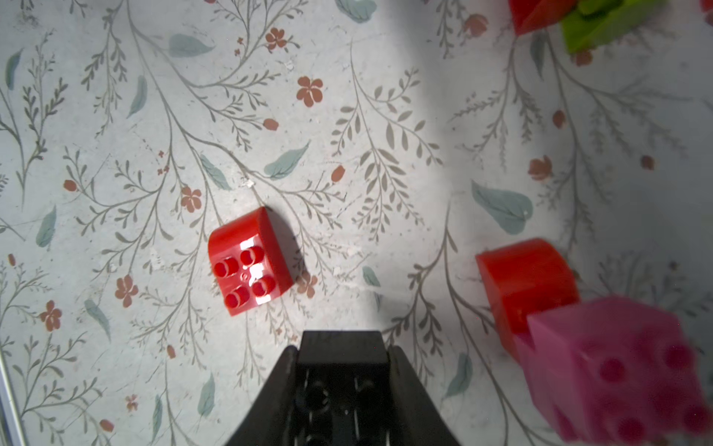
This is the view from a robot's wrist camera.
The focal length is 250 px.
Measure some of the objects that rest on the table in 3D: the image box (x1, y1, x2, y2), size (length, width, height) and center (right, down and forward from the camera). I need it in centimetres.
1. red toy brick: [208, 207, 293, 316], [4.4, 3.5, 2.3], [-5.8, 1.9, 13.7] cm

